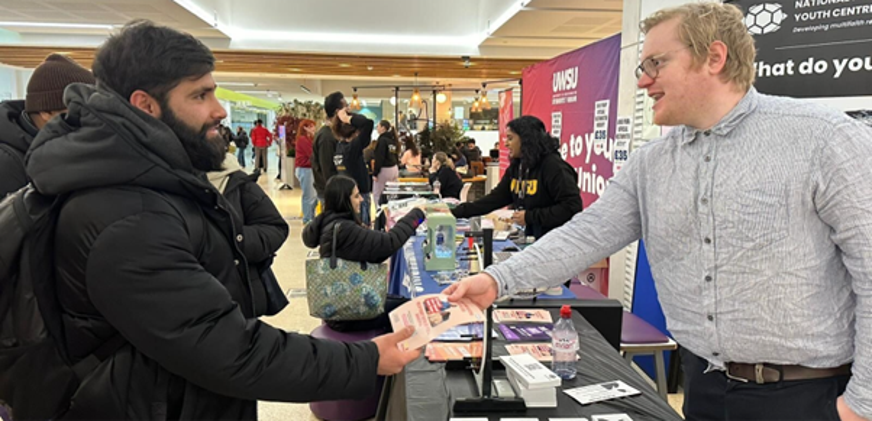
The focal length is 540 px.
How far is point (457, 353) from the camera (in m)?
1.820
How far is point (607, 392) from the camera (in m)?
1.578
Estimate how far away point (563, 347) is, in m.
1.690
